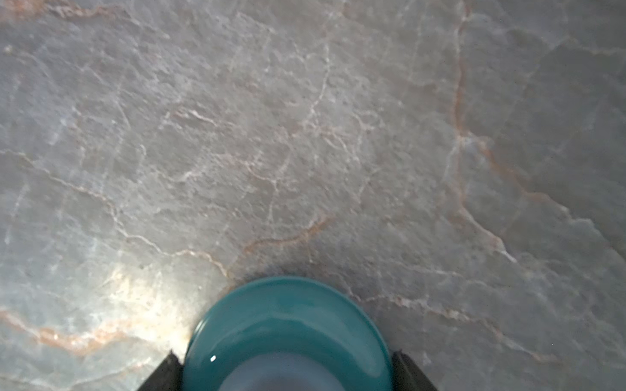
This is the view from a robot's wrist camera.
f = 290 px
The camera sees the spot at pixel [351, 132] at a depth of 10 centimetres.
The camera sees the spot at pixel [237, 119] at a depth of 10 centimetres.
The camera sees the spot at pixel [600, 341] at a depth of 10 centimetres.
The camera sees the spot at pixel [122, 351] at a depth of 9 centimetres.
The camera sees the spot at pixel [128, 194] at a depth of 9 centimetres.
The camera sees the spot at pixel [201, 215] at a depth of 10 centimetres.
